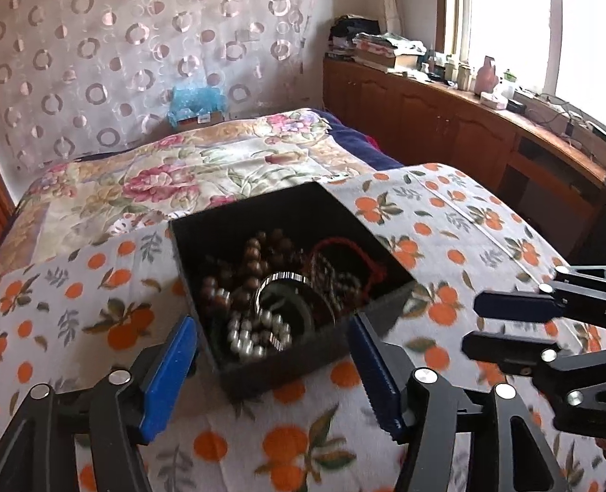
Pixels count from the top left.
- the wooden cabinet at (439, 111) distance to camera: 125.7 centimetres
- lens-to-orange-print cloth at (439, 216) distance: 31.9 centimetres
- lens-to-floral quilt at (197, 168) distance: 98.5 centimetres
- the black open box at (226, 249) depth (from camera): 23.1 centimetres
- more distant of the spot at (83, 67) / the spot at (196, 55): the spot at (196, 55)
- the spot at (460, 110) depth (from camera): 114.2 centimetres
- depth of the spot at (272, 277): 19.6 centimetres
